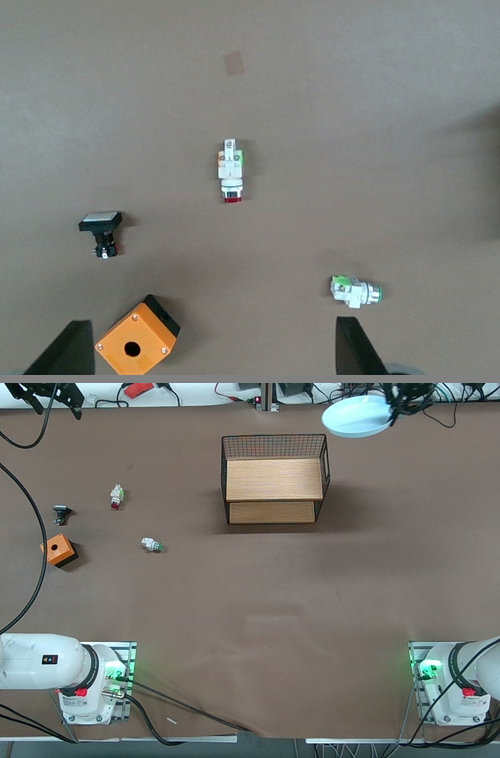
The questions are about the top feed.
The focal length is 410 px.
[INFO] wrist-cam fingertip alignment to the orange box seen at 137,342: Left 5.0 inches, down 7.4 inches.
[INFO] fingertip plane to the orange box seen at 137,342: 13.7 inches.
